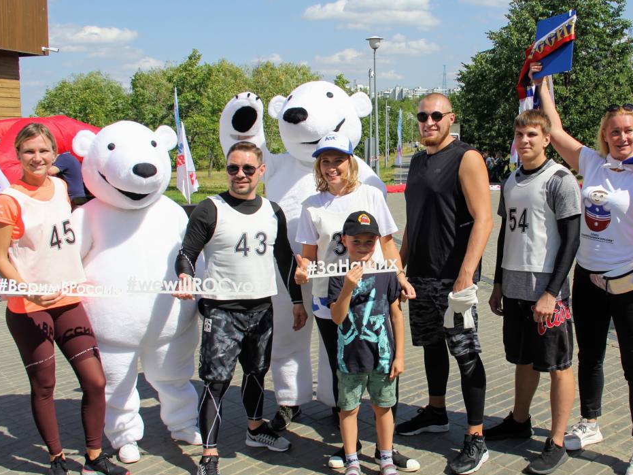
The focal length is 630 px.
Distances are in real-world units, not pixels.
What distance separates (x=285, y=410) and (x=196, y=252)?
54.4 inches

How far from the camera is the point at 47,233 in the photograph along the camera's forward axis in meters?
3.51

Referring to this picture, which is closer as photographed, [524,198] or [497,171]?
[524,198]

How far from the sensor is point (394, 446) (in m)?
3.91

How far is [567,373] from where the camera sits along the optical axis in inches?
137

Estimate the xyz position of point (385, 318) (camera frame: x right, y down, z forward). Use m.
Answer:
(0.37, 0.43, 3.37)

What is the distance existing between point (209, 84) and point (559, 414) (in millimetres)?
23991

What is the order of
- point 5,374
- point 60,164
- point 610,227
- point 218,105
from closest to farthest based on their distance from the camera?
point 610,227
point 5,374
point 60,164
point 218,105

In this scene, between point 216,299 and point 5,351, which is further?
point 5,351

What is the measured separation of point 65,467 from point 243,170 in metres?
1.95

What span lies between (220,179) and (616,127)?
32.9 m

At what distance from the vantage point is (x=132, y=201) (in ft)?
12.5

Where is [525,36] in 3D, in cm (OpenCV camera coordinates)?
(954, -918, 2838)

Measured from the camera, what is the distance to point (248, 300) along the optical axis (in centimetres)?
363

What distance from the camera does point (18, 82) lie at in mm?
13130

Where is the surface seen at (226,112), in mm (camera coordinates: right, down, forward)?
(-655, -914, 4669)

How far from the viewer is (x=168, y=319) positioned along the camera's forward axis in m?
3.90

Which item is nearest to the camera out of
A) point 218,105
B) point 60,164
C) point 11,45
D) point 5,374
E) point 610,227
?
point 610,227

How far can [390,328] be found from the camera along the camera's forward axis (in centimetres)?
339

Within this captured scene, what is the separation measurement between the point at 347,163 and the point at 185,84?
75.2ft

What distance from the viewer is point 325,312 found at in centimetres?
372

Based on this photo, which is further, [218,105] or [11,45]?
[218,105]

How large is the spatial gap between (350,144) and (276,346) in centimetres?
144
